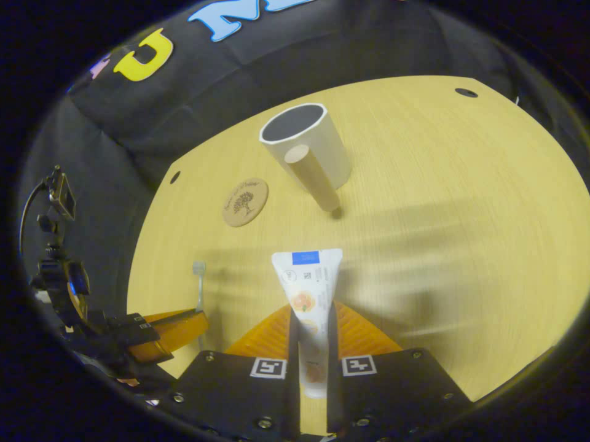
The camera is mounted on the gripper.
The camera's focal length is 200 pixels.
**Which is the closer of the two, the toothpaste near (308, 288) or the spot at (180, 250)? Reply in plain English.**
The toothpaste near (308, 288).

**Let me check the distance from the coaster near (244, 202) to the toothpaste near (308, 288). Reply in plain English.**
The distance is about 20.0 cm.

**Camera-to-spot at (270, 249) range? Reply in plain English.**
22.7 cm, roughly.

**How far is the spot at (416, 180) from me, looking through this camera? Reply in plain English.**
17.9 cm.

